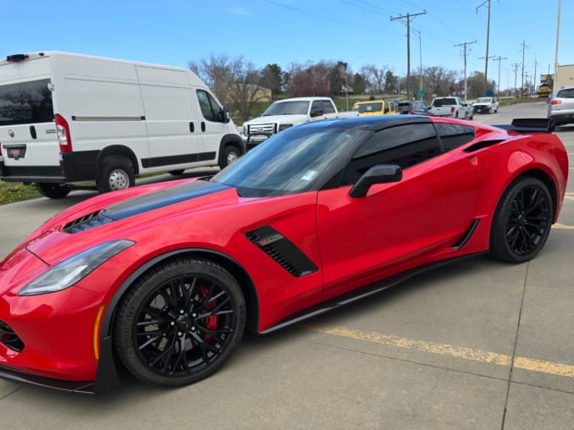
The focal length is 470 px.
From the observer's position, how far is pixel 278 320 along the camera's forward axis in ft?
9.21

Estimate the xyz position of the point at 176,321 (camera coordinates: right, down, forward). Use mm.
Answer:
(-583, 562, 2473)

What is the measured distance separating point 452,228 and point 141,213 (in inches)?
90.0

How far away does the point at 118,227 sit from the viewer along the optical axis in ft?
8.53

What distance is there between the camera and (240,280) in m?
2.70

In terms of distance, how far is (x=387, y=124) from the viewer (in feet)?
11.5

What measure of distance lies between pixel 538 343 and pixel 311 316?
139cm

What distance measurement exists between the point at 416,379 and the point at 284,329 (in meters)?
1.02

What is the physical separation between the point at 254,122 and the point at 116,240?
13026mm

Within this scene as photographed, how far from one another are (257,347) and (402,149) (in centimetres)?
176

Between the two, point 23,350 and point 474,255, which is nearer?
point 23,350

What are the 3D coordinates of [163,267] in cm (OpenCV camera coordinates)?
(-64, 27, 243)

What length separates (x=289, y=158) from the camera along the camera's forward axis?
3.37 m

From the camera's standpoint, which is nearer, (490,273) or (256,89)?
(490,273)

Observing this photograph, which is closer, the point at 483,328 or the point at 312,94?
the point at 483,328

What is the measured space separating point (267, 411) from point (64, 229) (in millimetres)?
1650

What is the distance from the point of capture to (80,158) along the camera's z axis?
8001 mm

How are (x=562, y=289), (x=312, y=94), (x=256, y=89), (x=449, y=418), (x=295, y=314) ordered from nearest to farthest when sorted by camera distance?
1. (x=449, y=418)
2. (x=295, y=314)
3. (x=562, y=289)
4. (x=256, y=89)
5. (x=312, y=94)

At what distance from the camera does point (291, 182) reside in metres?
3.06

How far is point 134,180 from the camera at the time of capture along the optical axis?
9.02 meters

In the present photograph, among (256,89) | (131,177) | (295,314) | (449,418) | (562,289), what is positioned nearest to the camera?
(449,418)

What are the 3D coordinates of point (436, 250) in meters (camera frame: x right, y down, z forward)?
(1.14, 0.27, 3.54)

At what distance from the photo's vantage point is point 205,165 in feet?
34.8
